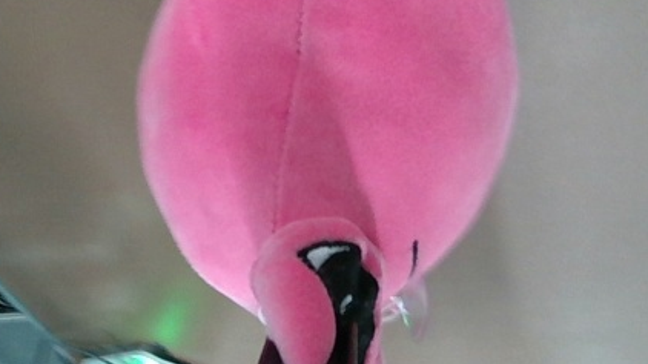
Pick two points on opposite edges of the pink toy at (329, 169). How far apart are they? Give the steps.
Physical span ≈ 12.3 cm
Edges: (144, 61), (455, 242)
Span in the image = √((455 − 144)² + (242 − 61)²) = 360 px
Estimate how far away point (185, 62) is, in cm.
19.8
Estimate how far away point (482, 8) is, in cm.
19.7
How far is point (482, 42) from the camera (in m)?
0.195
